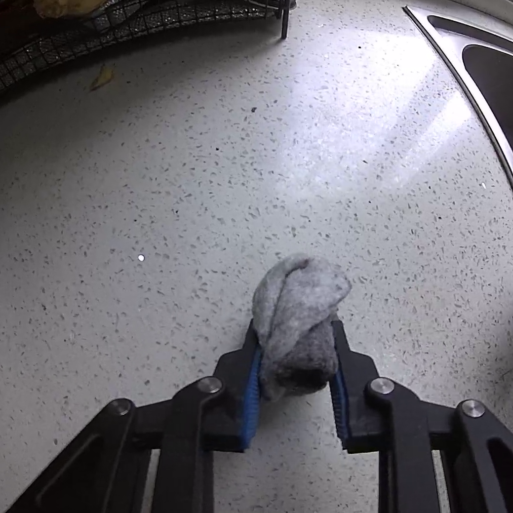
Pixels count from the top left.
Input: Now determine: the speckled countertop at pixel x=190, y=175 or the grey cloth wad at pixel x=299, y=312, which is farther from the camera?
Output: speckled countertop
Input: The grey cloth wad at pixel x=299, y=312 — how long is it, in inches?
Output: 2
